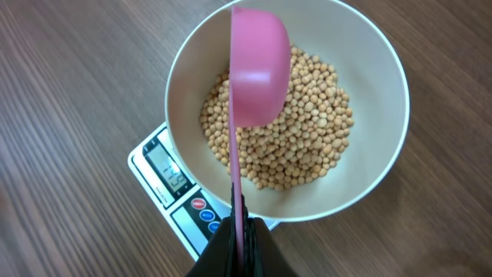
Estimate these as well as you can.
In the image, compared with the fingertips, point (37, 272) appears lower.
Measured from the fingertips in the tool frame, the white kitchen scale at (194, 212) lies 0.049 m to the left, 0.098 m down and 0.121 m forward.
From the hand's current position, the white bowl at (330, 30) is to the right.
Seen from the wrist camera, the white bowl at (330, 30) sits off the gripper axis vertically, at 0.067 m up.
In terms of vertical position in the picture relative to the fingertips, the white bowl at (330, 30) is further up.
